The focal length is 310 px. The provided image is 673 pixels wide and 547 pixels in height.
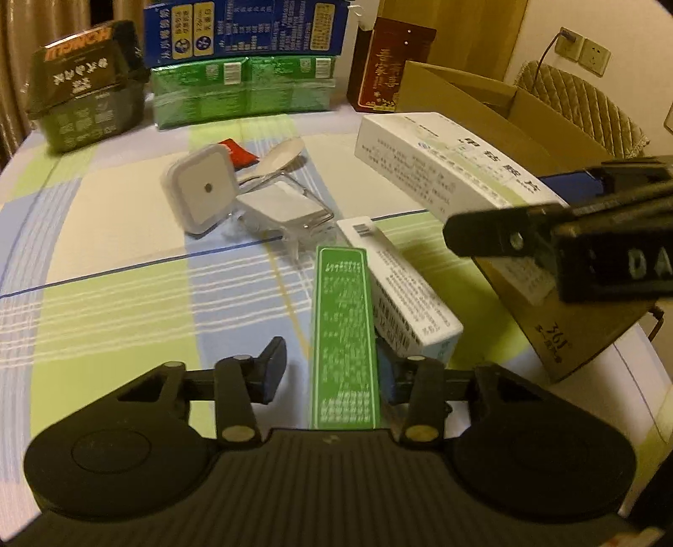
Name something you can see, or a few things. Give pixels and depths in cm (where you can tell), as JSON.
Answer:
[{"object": "white spoon", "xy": [280, 155], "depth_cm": 33.0}, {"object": "square white night-light plug", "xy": [200, 192], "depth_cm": 24.0}, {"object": "clear plastic packet", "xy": [286, 208]}]

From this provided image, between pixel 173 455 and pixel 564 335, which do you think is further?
pixel 564 335

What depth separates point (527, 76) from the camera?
636 mm

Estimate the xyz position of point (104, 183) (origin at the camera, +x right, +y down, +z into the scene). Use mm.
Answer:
(-266, -100, 289)

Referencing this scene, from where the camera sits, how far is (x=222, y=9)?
0.915 ft

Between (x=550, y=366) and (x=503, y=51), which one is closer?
(x=550, y=366)

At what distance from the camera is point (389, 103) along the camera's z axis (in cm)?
46.4

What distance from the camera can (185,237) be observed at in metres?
0.256

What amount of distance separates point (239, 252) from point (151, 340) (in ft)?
0.337

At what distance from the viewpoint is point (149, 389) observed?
0.256ft

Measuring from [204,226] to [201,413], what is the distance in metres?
0.155

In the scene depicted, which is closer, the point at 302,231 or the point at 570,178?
the point at 570,178

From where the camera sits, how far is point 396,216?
1.013 ft

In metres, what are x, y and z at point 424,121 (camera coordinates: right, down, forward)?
(0.053, -0.083, 0.157)

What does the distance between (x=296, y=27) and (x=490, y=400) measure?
457mm

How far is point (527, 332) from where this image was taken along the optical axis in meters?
0.226

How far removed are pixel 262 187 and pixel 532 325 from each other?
0.855 ft

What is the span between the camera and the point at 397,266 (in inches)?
6.83
